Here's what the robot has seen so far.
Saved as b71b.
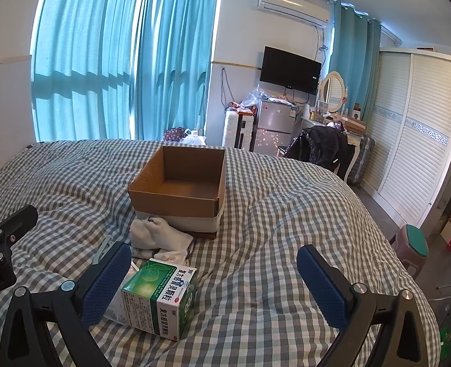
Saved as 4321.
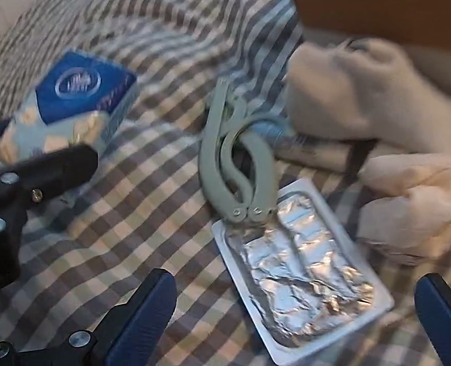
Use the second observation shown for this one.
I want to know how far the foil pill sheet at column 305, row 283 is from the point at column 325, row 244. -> 2.5 cm
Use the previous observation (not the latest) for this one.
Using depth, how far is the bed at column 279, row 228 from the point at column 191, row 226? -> 19.6 cm
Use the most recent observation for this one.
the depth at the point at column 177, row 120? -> 24.9 cm
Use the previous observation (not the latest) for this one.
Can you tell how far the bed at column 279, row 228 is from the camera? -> 43.4 cm
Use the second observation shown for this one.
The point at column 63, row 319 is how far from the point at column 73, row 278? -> 2.3 cm
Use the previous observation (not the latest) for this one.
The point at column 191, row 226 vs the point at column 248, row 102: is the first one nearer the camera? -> yes
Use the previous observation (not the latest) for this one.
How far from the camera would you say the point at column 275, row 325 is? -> 19.9 cm
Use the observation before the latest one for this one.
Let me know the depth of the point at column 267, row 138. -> 207.8 cm
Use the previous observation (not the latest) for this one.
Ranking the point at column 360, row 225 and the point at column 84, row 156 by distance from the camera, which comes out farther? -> the point at column 84, row 156
